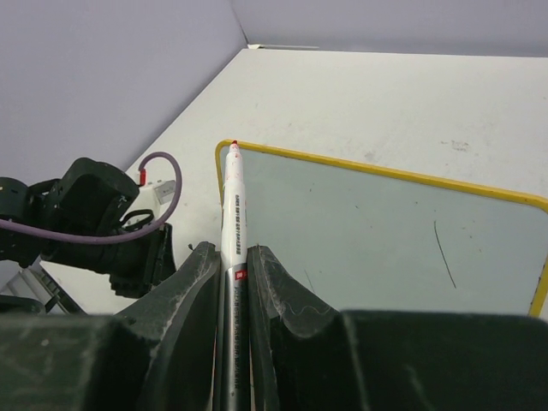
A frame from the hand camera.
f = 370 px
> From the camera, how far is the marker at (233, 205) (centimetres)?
14.8
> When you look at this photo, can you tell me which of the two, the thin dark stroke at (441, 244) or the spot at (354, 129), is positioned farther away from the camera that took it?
spot at (354, 129)
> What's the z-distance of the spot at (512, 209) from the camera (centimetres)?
24.7
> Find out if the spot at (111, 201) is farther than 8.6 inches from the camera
yes
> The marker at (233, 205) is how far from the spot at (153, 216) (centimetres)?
33.6
